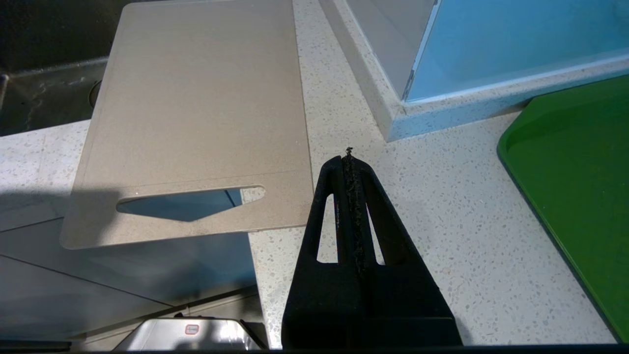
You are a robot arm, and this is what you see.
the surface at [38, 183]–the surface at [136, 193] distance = 115 mm
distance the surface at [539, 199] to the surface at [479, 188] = 60 mm
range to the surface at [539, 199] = 329 mm
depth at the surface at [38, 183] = 340 mm
